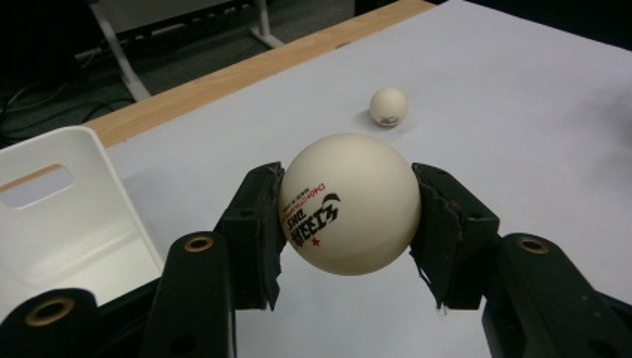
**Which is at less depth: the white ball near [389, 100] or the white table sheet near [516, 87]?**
white ball

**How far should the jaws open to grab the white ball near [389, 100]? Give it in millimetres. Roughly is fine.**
39

